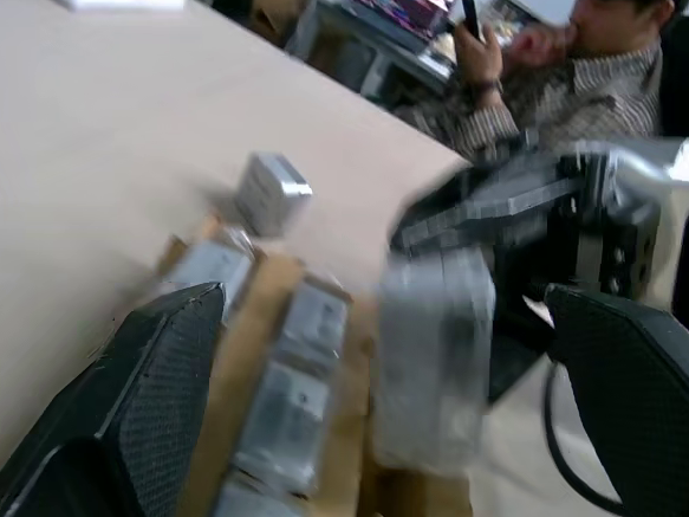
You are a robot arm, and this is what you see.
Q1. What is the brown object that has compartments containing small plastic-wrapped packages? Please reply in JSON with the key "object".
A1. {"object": "cardboard box"}

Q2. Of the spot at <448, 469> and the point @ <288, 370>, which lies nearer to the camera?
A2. the spot at <448, 469>

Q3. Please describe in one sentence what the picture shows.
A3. The picture shows a blurred wrist-level view of a pale table on which small packages sit in and beside a cardboard box, with a black robotic gripper nearby and a seated person in the background.

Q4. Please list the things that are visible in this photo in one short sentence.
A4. A table, a cardboard box, several small packages, gripper fingers, another robotic gripper and a person holding a phone are visible.

